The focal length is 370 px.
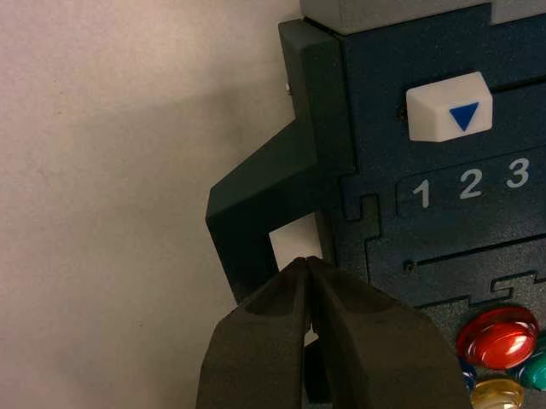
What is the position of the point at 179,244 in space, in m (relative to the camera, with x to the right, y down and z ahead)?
(-0.056, 0.024, 0.225)

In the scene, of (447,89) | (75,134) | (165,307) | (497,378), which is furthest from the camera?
(165,307)

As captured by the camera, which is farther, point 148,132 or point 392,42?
point 148,132

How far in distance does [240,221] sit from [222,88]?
0.316ft

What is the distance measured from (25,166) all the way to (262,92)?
12.9 cm

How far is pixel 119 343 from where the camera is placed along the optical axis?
0.861 ft

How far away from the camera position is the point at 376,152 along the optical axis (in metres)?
0.102

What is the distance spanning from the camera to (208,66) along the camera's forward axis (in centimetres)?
17.8

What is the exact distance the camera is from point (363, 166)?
0.104 meters

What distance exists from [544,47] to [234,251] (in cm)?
10.2

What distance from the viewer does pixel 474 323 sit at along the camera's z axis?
14.2cm

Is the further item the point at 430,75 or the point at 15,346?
the point at 15,346

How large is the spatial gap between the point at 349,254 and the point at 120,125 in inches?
5.30

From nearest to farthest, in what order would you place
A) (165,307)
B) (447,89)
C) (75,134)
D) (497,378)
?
(447,89)
(497,378)
(75,134)
(165,307)

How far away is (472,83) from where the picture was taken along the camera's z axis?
0.087 metres

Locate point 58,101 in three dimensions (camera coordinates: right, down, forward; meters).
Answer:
(-0.104, -0.050, 0.181)

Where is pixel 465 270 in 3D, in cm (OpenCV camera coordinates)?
(6.8, 2.4, 12.9)

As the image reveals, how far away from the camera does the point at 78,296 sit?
0.782 ft

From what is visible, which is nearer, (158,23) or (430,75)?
(430,75)

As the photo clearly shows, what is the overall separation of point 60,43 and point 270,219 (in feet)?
0.445

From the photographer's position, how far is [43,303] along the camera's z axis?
239 mm

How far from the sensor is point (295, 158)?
11.2 centimetres

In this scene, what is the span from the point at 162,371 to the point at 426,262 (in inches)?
9.14
